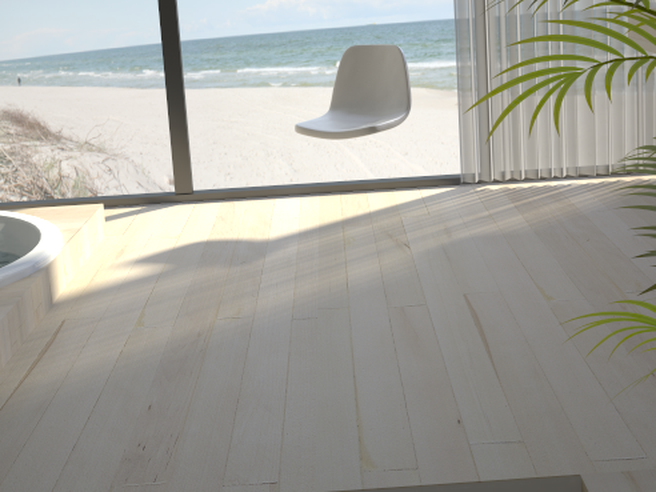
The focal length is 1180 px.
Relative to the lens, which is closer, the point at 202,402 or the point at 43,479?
the point at 43,479

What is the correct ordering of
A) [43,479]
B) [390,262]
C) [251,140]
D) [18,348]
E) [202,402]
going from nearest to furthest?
[43,479] < [202,402] < [18,348] < [390,262] < [251,140]

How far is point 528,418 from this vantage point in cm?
268

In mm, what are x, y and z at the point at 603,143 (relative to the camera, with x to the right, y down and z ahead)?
(1207, -450, 5122)

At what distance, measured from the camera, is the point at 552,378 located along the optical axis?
2.91 metres

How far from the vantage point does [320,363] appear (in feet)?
10.2

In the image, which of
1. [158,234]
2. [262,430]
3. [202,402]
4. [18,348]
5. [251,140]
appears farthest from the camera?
[251,140]

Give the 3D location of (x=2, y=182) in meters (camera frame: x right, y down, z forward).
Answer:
(-4.08, -0.81, 14.91)

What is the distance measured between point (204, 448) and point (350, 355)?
2.11 ft

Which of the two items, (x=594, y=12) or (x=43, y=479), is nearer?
(x=43, y=479)

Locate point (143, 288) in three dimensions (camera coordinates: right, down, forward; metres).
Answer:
(-0.61, 0.14, 3.94)

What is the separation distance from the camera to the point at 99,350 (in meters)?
3.35

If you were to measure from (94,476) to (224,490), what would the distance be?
0.30 m

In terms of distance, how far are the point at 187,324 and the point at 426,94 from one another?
12.2 meters

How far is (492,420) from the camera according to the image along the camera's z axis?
2676 millimetres

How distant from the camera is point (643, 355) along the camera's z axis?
9.90ft

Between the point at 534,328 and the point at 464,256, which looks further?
the point at 464,256

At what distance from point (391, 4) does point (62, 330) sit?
12152 millimetres

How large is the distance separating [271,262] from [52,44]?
11408 millimetres

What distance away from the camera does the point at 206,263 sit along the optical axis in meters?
4.22

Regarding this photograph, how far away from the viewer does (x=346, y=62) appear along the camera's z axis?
4.89 m

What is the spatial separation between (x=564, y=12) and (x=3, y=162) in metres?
11.1

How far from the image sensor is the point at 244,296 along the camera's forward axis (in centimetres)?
377
